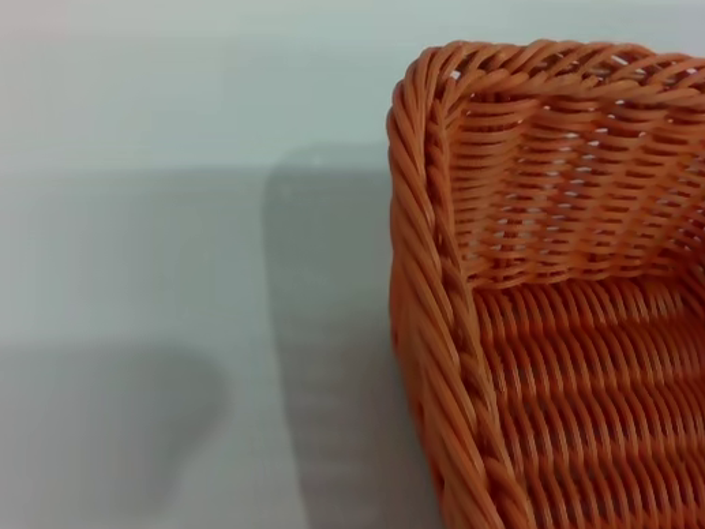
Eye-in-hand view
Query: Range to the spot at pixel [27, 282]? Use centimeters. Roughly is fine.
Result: ~30 cm
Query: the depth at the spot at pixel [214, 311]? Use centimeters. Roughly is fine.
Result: ~32 cm
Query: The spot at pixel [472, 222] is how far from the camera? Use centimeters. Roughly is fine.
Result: ~33 cm
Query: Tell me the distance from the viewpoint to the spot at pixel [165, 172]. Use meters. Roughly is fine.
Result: ~0.34 m
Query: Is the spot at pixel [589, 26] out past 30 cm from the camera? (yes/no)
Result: Yes
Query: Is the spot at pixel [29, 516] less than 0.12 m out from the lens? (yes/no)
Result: No
